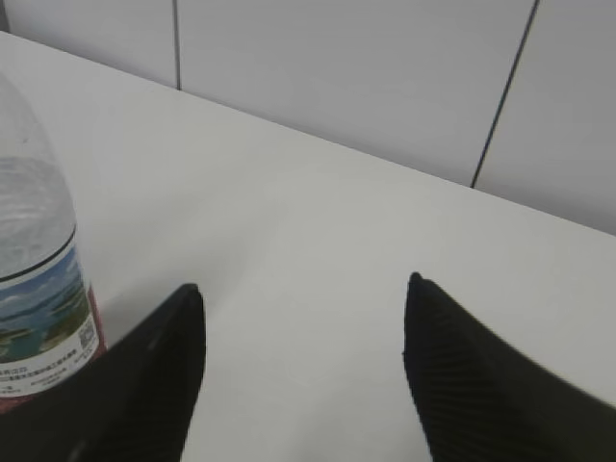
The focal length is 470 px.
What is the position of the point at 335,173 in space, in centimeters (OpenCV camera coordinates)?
(2.7, -4.3, 50.8)

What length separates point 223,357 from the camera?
0.308m

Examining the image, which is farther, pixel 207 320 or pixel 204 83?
pixel 204 83

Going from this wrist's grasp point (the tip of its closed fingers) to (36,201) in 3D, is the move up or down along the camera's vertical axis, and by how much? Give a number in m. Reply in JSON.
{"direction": "up", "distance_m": 0.030}

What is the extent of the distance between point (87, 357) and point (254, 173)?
0.287m

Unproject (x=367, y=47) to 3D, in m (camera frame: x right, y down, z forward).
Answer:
(0.061, -0.179, 0.511)

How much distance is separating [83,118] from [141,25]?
16.8 centimetres

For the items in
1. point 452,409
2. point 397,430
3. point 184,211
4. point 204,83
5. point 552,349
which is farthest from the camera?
point 204,83

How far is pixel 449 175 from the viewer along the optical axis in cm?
54.9

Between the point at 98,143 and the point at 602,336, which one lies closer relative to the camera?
the point at 602,336

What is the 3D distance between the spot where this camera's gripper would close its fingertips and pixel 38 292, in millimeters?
128

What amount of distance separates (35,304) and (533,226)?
43.8 cm

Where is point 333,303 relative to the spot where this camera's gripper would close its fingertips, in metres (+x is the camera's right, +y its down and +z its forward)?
(0.019, 0.042, 0.235)

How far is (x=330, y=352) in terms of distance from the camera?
321 millimetres

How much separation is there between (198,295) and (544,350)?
0.316m

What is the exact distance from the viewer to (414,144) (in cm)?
54.6

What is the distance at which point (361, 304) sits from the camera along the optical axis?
1.174 ft

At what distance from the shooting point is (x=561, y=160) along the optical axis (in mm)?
488

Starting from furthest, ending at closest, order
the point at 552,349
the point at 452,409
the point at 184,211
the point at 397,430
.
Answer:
the point at 184,211 → the point at 552,349 → the point at 397,430 → the point at 452,409

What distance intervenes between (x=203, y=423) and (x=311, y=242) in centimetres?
18.0

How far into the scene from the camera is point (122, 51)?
669mm

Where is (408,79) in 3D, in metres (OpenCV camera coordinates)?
(0.106, -0.144, 0.509)

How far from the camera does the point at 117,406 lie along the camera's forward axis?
0.070 meters

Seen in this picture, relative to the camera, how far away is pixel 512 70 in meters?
0.462

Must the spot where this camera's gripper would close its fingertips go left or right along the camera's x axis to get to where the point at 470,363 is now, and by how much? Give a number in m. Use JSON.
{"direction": "right", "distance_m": 0.029}

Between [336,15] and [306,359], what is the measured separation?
0.365 m

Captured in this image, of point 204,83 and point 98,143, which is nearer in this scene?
point 98,143
